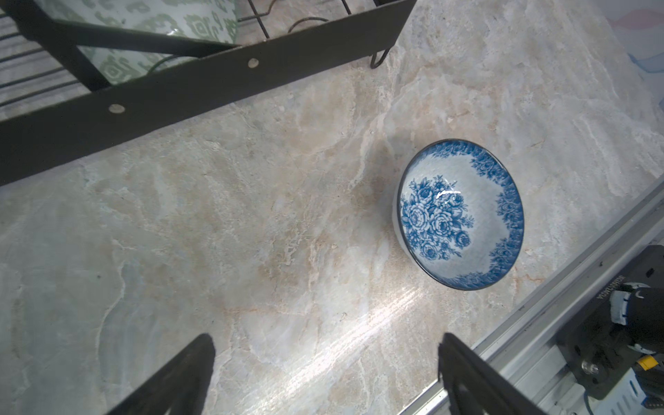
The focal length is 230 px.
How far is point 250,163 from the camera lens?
0.22 meters

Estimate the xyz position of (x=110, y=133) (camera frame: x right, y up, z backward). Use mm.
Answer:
(-165, 57, -177)

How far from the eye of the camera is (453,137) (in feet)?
0.88

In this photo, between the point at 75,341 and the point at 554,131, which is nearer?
the point at 75,341

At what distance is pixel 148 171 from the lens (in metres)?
0.20

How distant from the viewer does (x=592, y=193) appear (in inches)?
11.58

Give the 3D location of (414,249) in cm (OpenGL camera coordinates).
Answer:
(8.2, -3.3, -21.8)

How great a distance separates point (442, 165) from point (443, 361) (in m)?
0.18

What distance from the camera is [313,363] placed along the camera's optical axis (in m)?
0.21

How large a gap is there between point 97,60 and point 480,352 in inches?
16.13

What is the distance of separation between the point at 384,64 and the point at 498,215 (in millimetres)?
193

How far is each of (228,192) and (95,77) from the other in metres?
0.11

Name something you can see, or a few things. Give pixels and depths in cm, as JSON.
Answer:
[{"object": "floral bowl", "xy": [460, 215], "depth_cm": 23.7}]

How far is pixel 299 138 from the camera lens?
23.4cm

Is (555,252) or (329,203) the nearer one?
(329,203)

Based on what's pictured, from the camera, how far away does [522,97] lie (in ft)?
0.97

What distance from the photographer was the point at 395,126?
257 millimetres

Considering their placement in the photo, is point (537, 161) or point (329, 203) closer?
point (329, 203)
